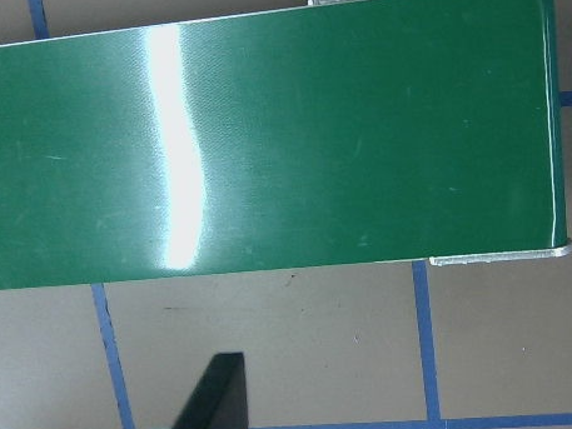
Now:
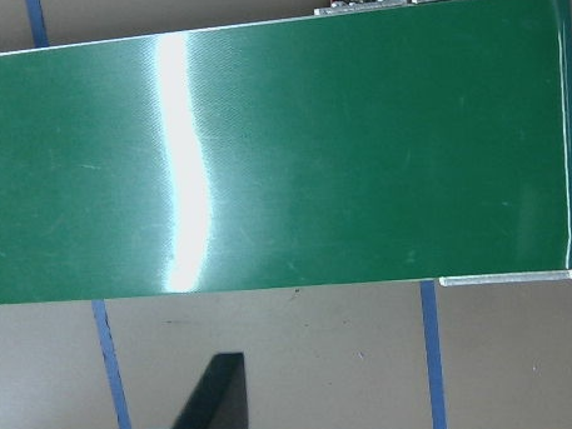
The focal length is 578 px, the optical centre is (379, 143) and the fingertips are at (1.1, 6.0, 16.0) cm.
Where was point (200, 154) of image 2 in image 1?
[193, 142]
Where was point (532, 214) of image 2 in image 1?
[518, 195]
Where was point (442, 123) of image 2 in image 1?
[432, 108]
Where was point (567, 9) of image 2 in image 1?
out of view
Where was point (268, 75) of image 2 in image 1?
[262, 64]
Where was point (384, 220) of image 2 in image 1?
[376, 202]
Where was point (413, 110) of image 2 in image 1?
[404, 96]
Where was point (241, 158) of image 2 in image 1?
[235, 145]
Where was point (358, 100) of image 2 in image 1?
[350, 87]
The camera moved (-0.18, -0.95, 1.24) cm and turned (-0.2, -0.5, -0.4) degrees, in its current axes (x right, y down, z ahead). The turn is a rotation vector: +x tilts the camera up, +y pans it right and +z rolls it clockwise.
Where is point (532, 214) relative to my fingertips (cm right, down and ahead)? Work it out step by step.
Same point in image 1: (518, 195)
Lens distortion: small
Without the rotation = (518, 195) rotated by (0.2, 0.5, 0.4) degrees = (523, 194)
Disparity in y = 194 - 214 = -20 px
Pixels from centre = 194 - 143 = 51 px
Depth = (focal length * move down - pixels from centre * move ahead) / disparity = (578 * (-0.95) - 51 * 1.24) / (-20) = (-549.1 - 63.24) / (-20) = -612.34 / (-20) = 30.6 cm
Right of the camera = (x - centre x) * depth / focal length = (532 - 379) * 30.6 / 578 = 8.1 cm
Down from the camera = (y - centre y) * depth / focal length = (214 - 143) * 30.6 / 578 = 3.8 cm
Offset = (right, down, depth) - fingertips = (8.1, 3.8, 30.6) - (1.1, 6.0, 16.0) = (7.0, -2.2, 14.6) cm
Between the fingers? no
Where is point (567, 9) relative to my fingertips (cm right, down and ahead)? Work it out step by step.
Same point in image 1: out of view, so can't triangulate
Depth ~ 29.5 cm
Right of the camera = (x - centre x) * depth / focal length = (567 - 379) * 29.5 / 578 = 9.6 cm
Down from the camera = (y - centre y) * depth / focal length = (9 - 143) * 29.5 / 578 = -6.8 cm
Offset = (right, down, depth) - fingertips = (9.6, -6.8, 29.5) - (1.1, 6.0, 16.0) = (8.5, -12.8, 13.5) cm
Between the fingers? no
